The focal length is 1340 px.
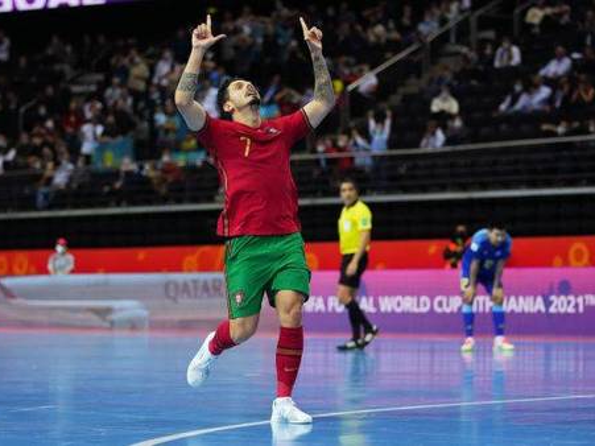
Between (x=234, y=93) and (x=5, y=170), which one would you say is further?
(x=5, y=170)

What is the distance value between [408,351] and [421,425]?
9.69 meters

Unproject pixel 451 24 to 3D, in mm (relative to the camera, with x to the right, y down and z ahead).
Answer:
(3475, -4471, 30170)

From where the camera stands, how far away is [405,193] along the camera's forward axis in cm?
2648

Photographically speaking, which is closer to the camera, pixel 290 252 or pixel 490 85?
pixel 290 252

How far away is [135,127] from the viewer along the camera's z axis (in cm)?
3278

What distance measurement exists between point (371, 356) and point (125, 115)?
17432 millimetres

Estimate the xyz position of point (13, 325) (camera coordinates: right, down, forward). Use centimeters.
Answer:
(-612, 221, 2875)

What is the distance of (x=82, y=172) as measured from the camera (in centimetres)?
3102

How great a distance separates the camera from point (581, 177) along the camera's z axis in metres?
24.2

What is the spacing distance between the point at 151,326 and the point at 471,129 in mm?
7554

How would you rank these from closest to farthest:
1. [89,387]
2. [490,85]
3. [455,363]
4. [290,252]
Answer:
[290,252], [89,387], [455,363], [490,85]

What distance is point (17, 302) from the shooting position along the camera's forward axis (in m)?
28.8

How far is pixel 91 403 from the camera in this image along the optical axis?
406 inches

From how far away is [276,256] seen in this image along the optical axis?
9.11m

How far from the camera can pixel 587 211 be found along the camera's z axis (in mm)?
24762

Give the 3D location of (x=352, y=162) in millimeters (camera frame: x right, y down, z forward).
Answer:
(1137, -1232, 27460)

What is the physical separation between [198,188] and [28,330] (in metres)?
4.90

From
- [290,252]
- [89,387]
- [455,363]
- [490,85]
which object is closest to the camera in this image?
[290,252]

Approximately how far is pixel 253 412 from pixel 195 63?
8.36 feet

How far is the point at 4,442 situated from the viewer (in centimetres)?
778

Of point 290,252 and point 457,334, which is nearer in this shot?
point 290,252

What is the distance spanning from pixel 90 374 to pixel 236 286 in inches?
196
